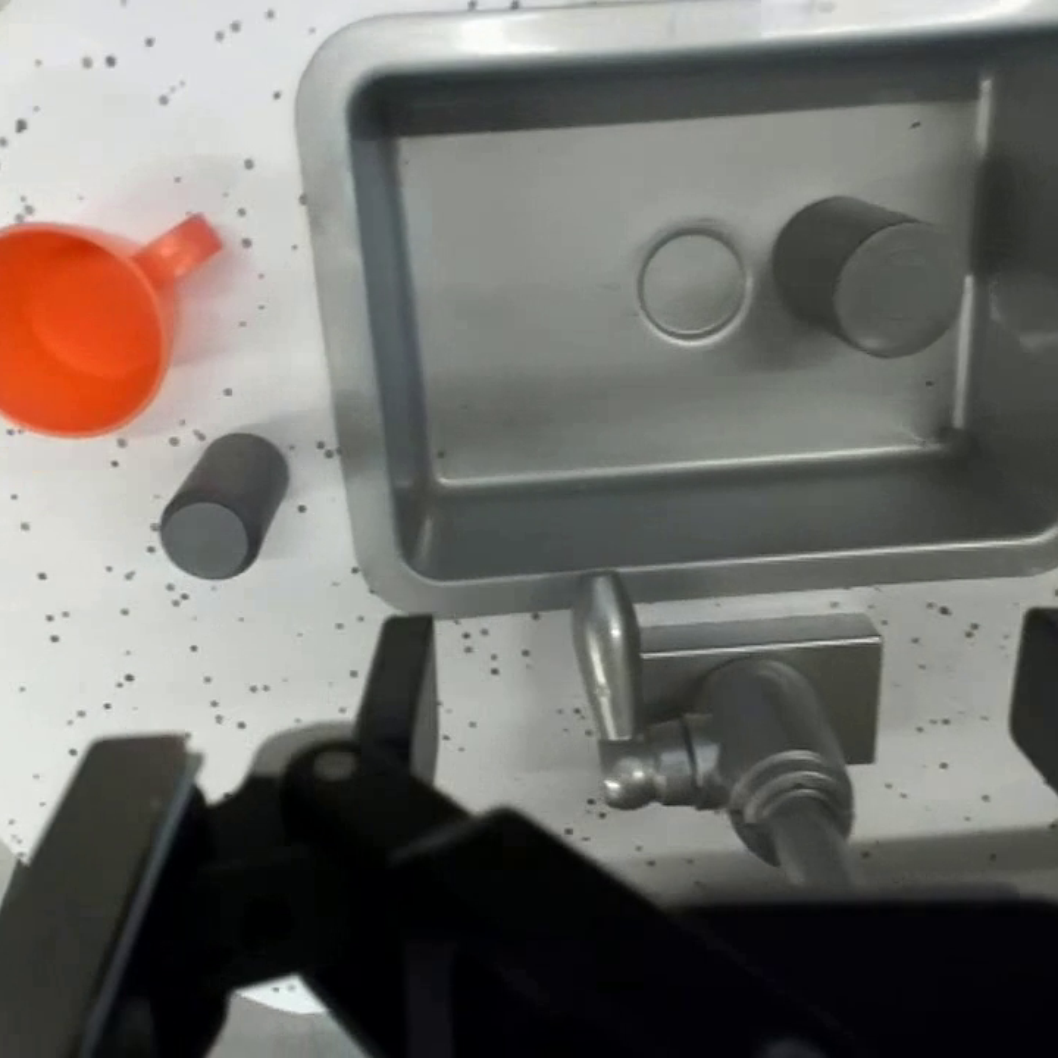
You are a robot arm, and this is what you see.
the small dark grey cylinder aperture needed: 25 mm
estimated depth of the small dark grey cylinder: 289 mm
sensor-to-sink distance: 339 mm
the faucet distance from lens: 324 mm
